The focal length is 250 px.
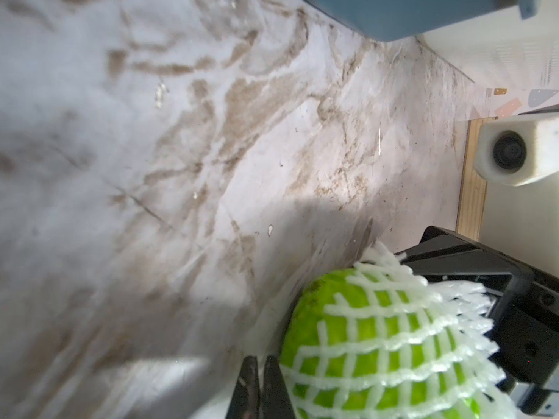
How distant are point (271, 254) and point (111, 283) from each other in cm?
5.9

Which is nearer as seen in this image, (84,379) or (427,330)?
(84,379)

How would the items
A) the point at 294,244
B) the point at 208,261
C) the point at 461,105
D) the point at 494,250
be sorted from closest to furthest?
1. the point at 208,261
2. the point at 294,244
3. the point at 494,250
4. the point at 461,105

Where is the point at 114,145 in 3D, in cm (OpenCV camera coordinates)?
(-4.0, -1.4, 6.1)

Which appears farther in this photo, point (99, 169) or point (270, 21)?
point (270, 21)

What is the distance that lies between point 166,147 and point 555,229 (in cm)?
18.6

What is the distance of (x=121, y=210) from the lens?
2.46 inches

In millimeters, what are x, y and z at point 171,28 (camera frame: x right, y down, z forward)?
(-29, -45, 70)

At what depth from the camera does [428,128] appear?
0.25m

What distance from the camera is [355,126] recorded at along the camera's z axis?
14.8cm

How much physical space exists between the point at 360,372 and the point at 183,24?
0.11 m

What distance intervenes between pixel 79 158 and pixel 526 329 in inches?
8.23

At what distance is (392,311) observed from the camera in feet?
0.30

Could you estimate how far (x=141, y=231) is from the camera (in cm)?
6.6

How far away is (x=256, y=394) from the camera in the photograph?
0.234 feet

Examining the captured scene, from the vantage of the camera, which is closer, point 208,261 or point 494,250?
point 208,261

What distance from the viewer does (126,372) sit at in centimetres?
6.5

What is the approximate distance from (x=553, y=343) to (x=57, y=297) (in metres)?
0.21

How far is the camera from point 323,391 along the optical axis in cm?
8.3

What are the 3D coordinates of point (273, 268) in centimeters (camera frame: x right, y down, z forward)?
(-0.3, 2.4, 10.7)

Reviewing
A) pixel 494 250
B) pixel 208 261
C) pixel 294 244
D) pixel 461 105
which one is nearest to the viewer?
pixel 208 261

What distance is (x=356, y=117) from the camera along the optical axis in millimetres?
148

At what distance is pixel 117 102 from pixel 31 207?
2.9 centimetres
